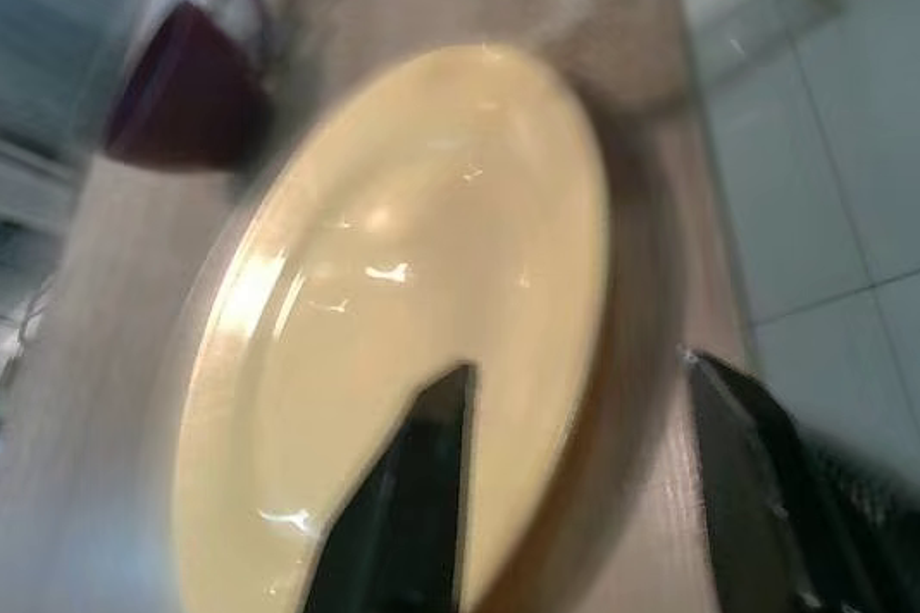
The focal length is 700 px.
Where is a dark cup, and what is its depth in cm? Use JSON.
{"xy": [190, 111], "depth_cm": 34.4}
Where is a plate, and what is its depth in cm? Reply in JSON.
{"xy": [431, 231], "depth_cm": 22.8}
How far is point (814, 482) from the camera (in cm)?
7.4
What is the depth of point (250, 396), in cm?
26.2
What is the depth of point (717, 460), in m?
0.09
